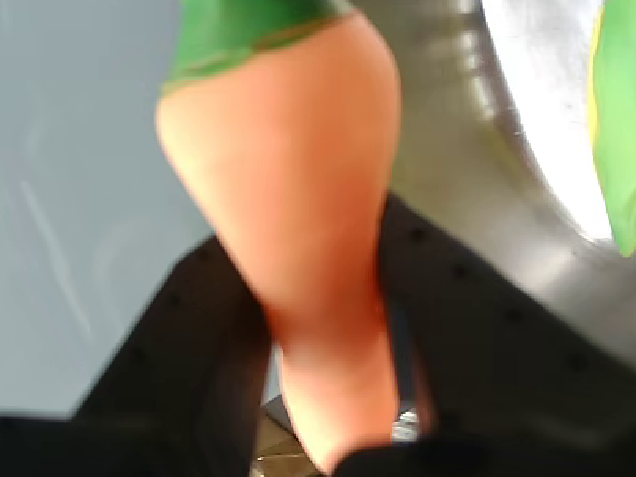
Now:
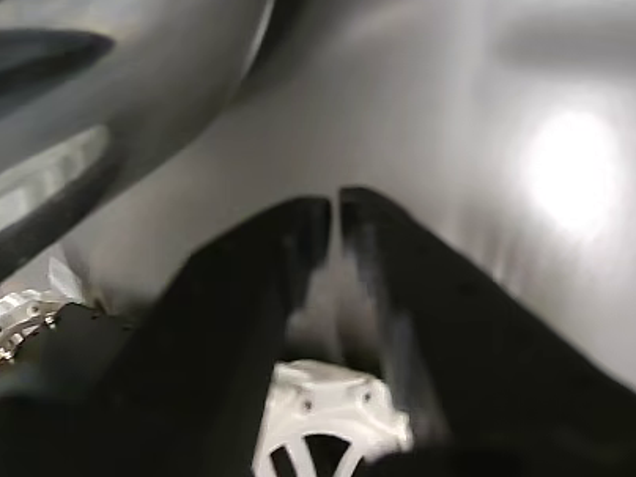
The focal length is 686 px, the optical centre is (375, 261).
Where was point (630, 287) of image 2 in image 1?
out of view
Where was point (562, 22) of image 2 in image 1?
out of view
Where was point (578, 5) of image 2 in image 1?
out of view
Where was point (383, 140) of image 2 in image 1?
out of view
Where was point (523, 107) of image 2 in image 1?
out of view
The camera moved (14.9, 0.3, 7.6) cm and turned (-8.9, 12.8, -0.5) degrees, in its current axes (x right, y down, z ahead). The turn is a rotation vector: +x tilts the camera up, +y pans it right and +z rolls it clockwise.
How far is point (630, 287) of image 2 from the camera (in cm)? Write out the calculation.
In image 1: out of view, so can't triangulate
Estimated depth ≈ 14.7 cm
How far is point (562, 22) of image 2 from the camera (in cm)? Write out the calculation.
In image 1: out of view, so can't triangulate
Estimated depth ≈ 12.3 cm
